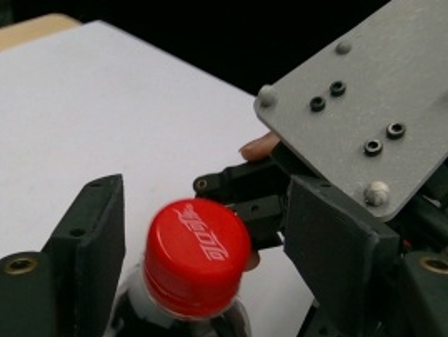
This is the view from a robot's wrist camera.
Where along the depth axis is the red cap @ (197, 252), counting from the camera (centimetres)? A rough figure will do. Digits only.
10

